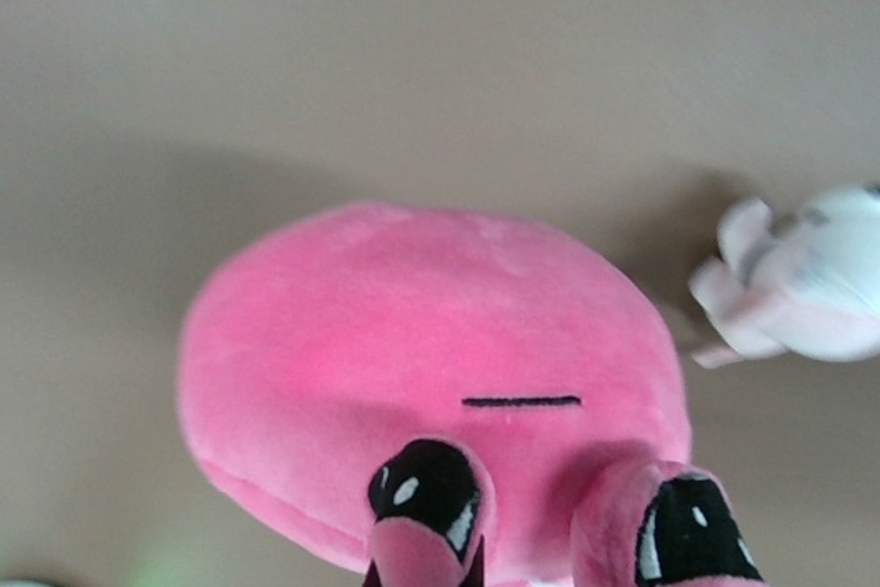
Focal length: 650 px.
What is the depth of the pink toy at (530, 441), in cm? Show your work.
True span ≈ 12.9 cm
Edges: (290, 537), (680, 382)
Apparent span = sqrt((680 - 290)^2 + (537 - 382)^2) = 420 px
Depth = focal length * true span / apparent span = 650 * 12.9 / 420 = 20.0 cm
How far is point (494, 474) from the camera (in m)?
0.176
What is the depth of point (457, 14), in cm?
45.9
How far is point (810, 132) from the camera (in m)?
0.499
